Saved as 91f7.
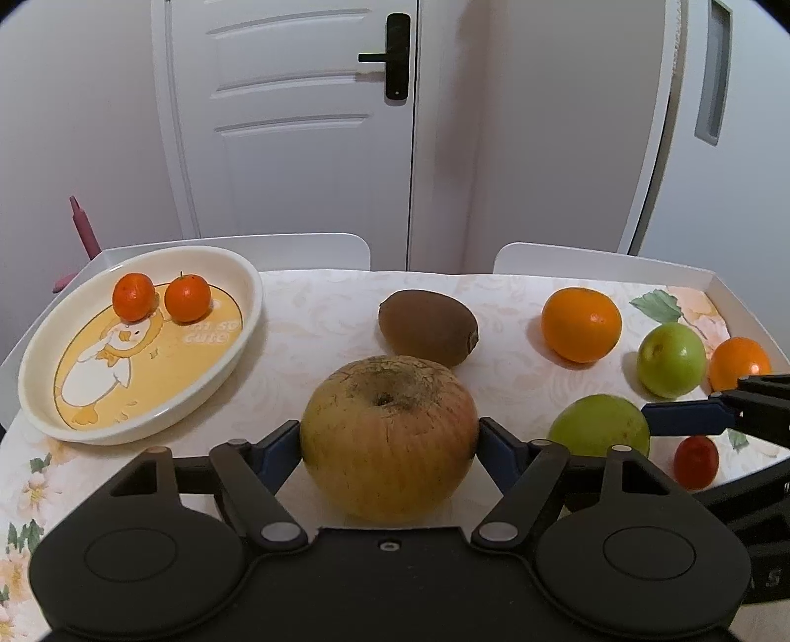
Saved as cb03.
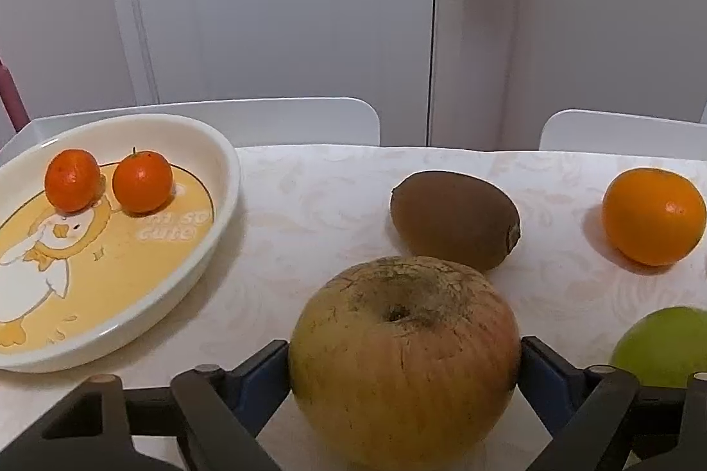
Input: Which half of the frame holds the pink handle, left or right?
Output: Left
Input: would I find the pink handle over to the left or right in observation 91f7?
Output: Left
